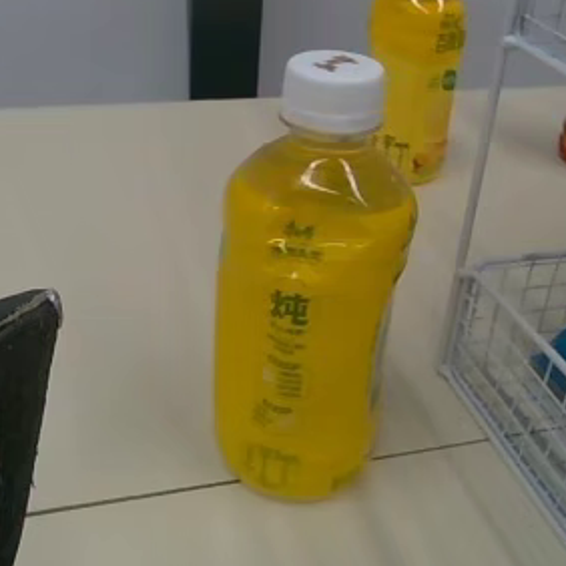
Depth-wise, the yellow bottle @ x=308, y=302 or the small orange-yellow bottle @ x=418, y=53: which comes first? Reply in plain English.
Pretty sure it's the yellow bottle.
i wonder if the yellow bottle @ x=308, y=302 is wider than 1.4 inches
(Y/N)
Y
